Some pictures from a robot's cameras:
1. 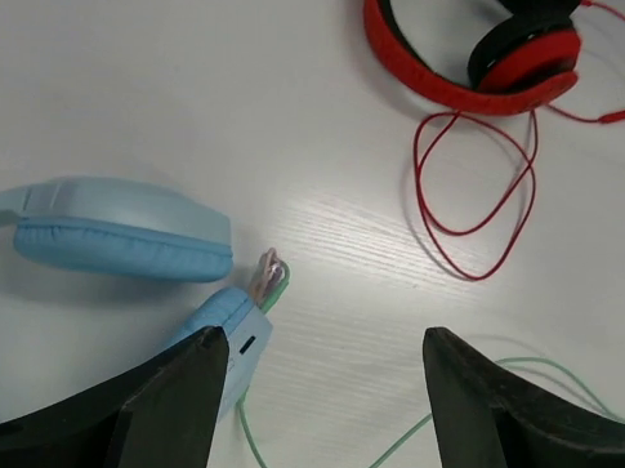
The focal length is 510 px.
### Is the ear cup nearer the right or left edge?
right

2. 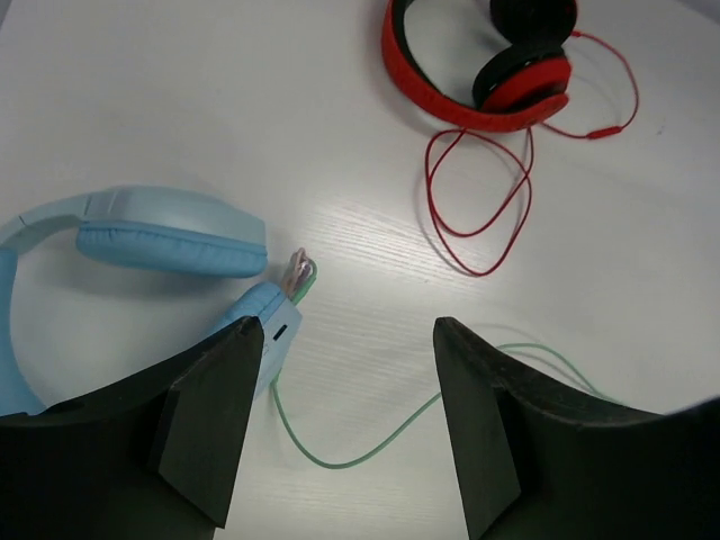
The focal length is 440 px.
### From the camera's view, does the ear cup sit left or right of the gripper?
right

